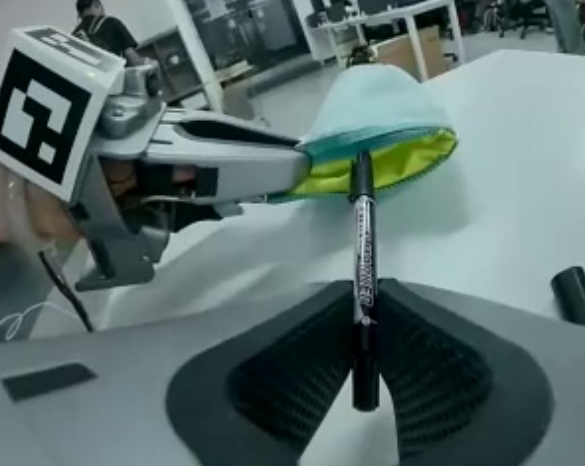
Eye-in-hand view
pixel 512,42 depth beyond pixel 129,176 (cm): 209
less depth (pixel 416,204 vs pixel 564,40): pixel 416,204
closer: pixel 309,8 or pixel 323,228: pixel 323,228
